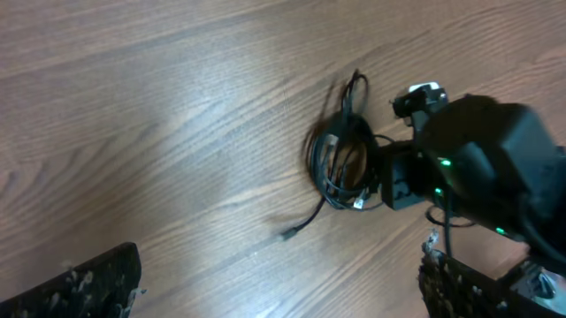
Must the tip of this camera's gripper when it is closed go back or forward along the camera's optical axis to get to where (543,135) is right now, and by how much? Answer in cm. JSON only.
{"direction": "forward", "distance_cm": 8.8}

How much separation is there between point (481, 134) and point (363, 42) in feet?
0.94

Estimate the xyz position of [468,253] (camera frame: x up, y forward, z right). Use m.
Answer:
(-0.173, 0.524, 0.339)

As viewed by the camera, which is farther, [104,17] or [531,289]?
[531,289]

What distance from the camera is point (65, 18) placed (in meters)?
0.30

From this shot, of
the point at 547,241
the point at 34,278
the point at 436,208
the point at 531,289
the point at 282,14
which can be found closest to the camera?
the point at 547,241

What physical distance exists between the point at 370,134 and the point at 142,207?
1.075ft

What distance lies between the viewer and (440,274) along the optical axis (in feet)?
0.27

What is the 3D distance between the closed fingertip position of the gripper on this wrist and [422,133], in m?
0.18

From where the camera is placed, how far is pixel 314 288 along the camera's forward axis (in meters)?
0.42

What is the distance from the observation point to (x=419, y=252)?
1.590 feet

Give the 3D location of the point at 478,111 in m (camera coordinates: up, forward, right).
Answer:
(0.035, 0.205, 0.140)

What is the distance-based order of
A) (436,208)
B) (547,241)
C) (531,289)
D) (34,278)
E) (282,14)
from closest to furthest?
(547,241)
(34,278)
(282,14)
(436,208)
(531,289)

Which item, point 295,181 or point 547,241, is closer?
point 547,241

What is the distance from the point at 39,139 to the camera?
30.1 centimetres

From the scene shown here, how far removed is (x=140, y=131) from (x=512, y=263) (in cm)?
70.8

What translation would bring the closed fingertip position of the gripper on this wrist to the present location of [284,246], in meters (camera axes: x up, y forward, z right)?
(-0.088, 0.305, 0.001)

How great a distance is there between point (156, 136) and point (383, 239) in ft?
1.20

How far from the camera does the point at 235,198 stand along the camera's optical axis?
1.227ft

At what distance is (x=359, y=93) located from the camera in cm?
43.1

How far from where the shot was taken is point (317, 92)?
0.41m

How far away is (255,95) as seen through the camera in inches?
14.85

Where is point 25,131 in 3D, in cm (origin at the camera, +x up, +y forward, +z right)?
(3.0, 29.6, -27.0)

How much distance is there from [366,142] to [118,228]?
1.144ft

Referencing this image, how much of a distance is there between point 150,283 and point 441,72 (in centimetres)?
54.1

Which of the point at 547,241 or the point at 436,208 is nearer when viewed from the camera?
the point at 547,241

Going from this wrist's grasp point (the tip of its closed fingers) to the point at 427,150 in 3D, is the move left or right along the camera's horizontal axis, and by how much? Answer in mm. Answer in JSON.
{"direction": "right", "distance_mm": 111}
